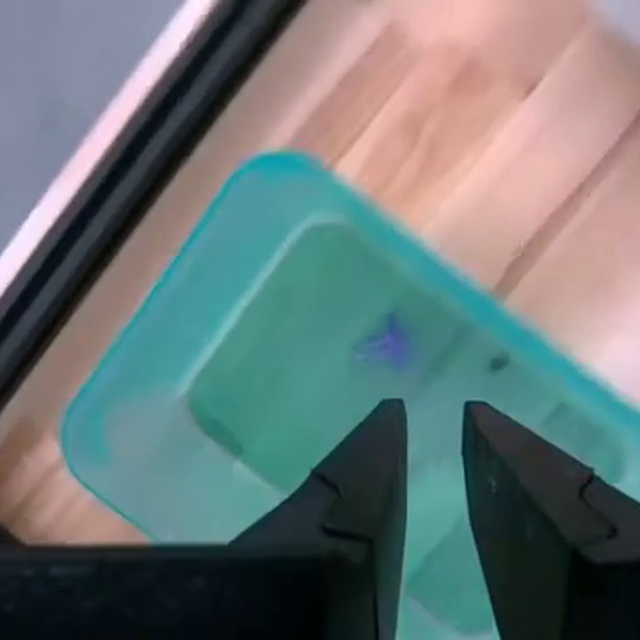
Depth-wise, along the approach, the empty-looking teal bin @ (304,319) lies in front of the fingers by 0.130 m.
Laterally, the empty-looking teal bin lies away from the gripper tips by 0.044 m left.
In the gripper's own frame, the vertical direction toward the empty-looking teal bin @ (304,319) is down.
